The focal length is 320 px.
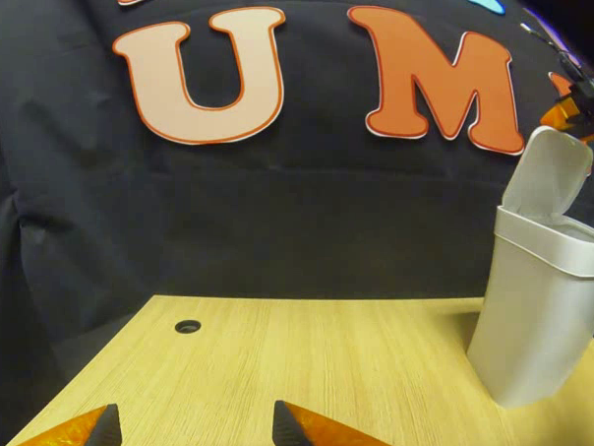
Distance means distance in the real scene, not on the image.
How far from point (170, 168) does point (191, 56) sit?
0.250m

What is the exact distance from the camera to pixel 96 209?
0.532m

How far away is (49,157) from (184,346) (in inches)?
18.67

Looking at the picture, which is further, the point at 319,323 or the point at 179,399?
the point at 319,323

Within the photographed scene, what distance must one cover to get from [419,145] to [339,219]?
0.730 ft

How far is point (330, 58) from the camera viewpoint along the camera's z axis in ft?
1.572

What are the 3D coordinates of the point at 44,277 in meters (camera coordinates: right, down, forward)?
(-0.488, 0.106, 0.462)

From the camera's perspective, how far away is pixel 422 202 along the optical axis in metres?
0.573

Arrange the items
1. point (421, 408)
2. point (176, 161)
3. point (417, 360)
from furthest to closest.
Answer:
point (176, 161)
point (417, 360)
point (421, 408)

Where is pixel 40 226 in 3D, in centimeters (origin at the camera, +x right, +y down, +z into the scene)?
(-47.2, -1.2, 44.9)

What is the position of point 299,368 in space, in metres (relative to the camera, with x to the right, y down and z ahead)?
(0.016, 0.247, 0.436)

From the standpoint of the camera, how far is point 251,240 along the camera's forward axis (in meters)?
0.606

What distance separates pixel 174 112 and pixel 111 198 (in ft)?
0.787

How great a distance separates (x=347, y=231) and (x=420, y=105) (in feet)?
1.010

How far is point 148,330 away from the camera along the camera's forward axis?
518 millimetres

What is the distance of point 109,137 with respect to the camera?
1.695ft

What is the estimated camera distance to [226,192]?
571 mm

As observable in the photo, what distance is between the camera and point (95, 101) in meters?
0.483

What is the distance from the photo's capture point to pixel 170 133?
517 millimetres

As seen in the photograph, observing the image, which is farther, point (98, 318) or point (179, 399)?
point (98, 318)

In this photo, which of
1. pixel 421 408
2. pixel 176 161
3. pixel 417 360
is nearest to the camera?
pixel 421 408

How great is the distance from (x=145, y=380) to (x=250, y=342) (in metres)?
0.195

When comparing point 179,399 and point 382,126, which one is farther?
point 382,126
